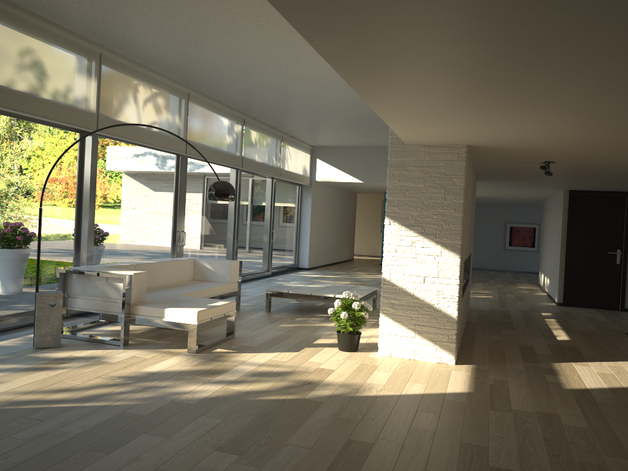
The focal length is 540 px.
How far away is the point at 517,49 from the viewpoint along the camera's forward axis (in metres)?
2.22

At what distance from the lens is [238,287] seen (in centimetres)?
710

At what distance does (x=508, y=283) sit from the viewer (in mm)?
12771

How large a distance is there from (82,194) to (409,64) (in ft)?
15.5

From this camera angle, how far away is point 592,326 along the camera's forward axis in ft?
23.8

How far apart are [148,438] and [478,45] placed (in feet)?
8.30

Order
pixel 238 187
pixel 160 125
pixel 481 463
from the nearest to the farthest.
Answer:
pixel 481 463 → pixel 160 125 → pixel 238 187

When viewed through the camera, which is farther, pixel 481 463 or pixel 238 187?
pixel 238 187

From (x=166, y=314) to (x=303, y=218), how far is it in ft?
28.5

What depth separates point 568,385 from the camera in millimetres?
4357

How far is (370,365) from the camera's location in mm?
4670

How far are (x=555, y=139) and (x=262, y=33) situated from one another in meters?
2.94

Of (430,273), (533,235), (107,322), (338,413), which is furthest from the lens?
(533,235)

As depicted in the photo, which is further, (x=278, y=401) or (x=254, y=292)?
(x=254, y=292)

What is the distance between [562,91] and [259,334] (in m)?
3.86

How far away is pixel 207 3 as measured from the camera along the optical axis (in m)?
4.73

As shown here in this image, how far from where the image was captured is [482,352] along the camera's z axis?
17.6 ft

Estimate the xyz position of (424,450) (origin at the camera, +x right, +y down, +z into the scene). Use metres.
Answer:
(0.60, 1.20, 2.94)

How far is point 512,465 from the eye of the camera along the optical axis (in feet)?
9.21

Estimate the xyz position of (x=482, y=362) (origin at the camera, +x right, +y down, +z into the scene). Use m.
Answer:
(1.53, 1.22, 4.96)

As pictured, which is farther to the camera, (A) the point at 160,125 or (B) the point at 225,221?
(B) the point at 225,221

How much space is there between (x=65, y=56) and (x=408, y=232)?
3928 mm

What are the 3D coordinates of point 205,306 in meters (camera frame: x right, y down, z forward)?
(-1.01, 0.72, 5.05)
